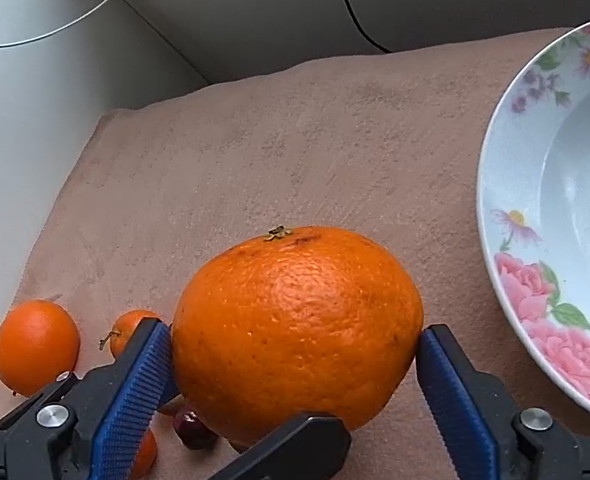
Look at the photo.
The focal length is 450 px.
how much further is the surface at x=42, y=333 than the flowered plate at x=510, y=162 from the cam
11.5 cm
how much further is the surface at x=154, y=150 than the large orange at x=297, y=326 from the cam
25.9 cm
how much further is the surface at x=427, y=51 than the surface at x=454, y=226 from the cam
5.9 cm
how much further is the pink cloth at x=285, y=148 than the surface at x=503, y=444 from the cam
19.9 cm
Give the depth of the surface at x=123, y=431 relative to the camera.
8.0 cm
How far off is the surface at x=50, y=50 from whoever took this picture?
40.0 cm
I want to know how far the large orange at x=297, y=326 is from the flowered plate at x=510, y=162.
11.2 cm
